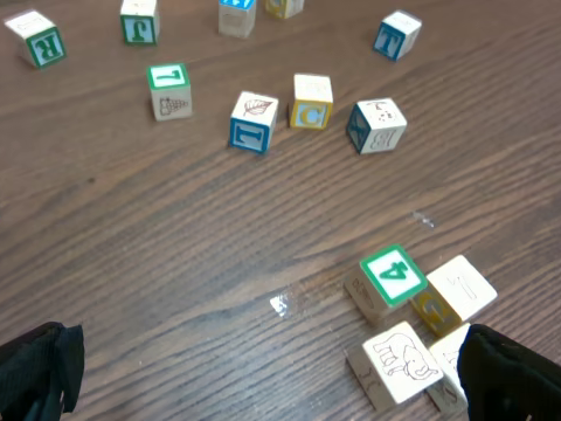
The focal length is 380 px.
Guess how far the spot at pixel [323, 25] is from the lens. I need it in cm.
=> 41.2
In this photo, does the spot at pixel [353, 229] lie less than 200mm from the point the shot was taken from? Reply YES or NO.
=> NO
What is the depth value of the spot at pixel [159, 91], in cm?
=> 27.7
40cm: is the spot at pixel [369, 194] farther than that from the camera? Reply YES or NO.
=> NO
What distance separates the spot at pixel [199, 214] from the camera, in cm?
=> 25.5
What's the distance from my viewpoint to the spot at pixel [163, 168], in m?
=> 0.273
